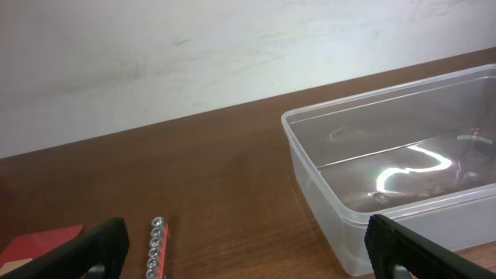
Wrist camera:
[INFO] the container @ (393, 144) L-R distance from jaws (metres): right 0.215
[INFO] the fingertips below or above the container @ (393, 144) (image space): below
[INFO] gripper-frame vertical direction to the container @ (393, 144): down
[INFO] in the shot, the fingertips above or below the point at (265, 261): above
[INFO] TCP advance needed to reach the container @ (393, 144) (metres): 0.262
